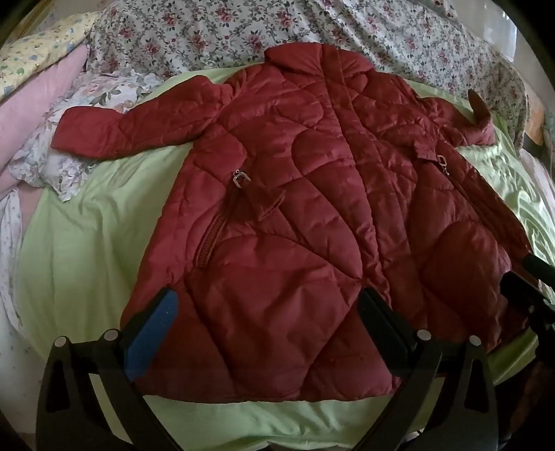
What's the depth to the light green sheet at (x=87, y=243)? 0.244m
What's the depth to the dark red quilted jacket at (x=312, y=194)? 0.226m
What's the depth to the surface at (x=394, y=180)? 0.240m
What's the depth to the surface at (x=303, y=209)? 0.217m
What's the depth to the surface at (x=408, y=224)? 0.209m
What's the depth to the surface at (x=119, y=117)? 0.365m
